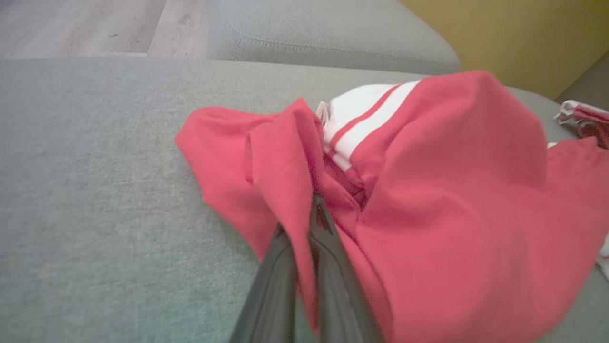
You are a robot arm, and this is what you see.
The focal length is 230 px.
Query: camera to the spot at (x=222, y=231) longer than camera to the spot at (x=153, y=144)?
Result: no
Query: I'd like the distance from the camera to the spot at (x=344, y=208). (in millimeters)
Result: 108
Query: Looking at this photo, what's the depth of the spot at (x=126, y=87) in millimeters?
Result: 187
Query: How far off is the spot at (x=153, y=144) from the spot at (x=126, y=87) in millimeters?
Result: 80
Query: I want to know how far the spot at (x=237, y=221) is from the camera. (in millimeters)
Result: 108
